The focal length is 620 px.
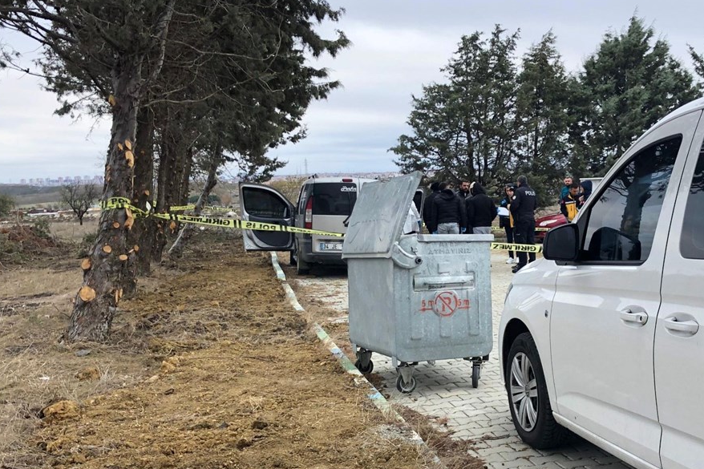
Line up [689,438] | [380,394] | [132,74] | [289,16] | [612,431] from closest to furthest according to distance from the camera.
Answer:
[689,438] → [612,431] → [380,394] → [132,74] → [289,16]

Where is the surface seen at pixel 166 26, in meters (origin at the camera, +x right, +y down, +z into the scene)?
(-2.48, -2.78, 8.25)

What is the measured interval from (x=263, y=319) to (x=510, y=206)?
21.7 ft

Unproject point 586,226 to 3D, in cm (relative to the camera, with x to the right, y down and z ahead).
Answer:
(139, -5, 369)

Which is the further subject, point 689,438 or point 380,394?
point 380,394

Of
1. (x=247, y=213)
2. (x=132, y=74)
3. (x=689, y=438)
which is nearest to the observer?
(x=689, y=438)

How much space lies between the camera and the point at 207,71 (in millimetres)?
11804

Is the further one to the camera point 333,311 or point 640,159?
point 333,311

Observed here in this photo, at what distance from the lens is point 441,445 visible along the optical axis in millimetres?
4268

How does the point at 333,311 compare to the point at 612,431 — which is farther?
the point at 333,311

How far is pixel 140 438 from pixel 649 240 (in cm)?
335

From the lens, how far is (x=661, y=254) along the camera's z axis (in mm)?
2847

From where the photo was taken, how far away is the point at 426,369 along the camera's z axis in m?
6.51

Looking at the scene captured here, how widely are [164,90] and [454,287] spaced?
823 cm

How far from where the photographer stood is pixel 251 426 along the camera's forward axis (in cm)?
435

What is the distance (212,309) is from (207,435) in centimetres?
547

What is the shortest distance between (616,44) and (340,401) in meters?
28.8

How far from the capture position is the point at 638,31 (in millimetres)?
28984

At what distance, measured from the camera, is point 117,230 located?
25.3ft

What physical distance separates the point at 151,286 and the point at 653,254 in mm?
10873

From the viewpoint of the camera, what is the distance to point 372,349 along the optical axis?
5829 mm

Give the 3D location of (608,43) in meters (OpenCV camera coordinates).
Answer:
(11.91, -8.87, 29.12)

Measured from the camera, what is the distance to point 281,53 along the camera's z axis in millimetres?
12031
